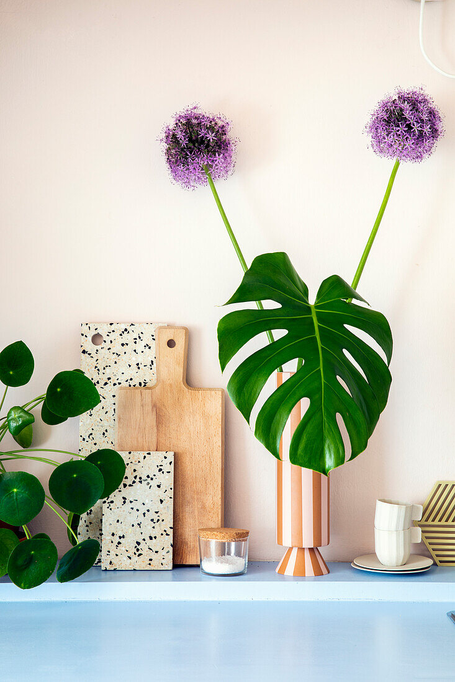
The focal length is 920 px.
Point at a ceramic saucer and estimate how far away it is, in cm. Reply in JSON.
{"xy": [380, 568], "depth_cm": 149.9}
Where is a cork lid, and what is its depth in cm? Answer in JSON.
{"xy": [223, 534], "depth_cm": 148.8}
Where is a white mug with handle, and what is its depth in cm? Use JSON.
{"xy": [396, 515], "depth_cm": 149.2}
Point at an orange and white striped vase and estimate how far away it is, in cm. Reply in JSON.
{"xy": [299, 506], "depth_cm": 148.9}
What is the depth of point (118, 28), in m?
1.668
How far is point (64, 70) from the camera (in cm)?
167.0
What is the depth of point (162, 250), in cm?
164.9
